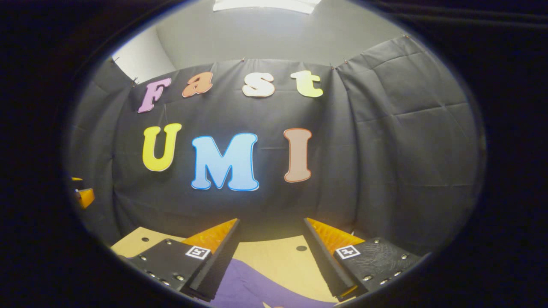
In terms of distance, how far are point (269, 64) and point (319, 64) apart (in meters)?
0.50

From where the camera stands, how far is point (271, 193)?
2.428ft

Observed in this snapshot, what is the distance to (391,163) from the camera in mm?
560

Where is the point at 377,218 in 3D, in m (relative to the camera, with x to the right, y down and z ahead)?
(0.615, 0.412, 0.571)

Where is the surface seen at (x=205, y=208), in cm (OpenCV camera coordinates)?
(-38.4, 32.3, 64.4)

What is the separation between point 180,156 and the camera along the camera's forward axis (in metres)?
0.65

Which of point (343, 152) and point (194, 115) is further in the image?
point (343, 152)

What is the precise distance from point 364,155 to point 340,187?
0.922 feet

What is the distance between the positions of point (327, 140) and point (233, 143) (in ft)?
1.89

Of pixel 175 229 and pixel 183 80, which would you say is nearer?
pixel 175 229

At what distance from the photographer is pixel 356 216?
747mm

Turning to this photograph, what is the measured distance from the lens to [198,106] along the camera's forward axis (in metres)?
0.71

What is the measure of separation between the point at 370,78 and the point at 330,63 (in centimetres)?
68.3

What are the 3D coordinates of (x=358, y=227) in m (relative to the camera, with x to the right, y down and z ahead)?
(0.575, 0.543, 0.699)

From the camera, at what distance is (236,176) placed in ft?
2.28

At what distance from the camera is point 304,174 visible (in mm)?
780

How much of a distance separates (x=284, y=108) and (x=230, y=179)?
0.58 meters

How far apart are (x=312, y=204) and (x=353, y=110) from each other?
0.80 metres

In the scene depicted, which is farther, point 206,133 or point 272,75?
point 272,75

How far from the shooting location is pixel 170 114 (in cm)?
66.9

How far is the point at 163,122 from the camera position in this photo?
0.65 m
